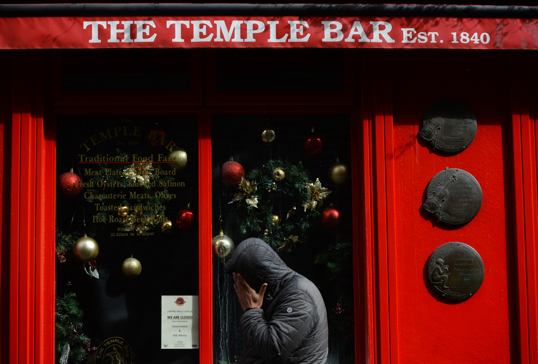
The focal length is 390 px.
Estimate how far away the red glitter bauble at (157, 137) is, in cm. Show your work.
Opposite edges: (147, 137), (165, 137)
Actual size: about 17.9 cm
Apparent size = 165 - 147 = 18 px
Depth = focal length * actual size / apparent size = 390 * 17.9 / 18 = 387.8 cm
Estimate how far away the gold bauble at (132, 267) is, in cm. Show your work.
Opposite edges: (124, 260), (138, 274)
Actual size: about 19.9 cm
Apparent size = sqrt((138 - 124)^2 + (274 - 260)^2) = 20 px
Depth = focal length * actual size / apparent size = 390 * 19.9 / 20 = 388.0 cm
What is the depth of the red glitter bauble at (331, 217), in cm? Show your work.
Opposite edges: (330, 207), (330, 228)
Actual size: about 21.6 cm
Apparent size = 228 - 207 = 21 px
Depth = focal length * actual size / apparent size = 390 * 21.6 / 21 = 401.1 cm
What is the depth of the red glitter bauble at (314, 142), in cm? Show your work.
Opposite edges: (312, 127), (312, 154)
Actual size: about 28.2 cm
Apparent size = 154 - 127 = 27 px
Depth = focal length * actual size / apparent size = 390 * 28.2 / 27 = 407.3 cm
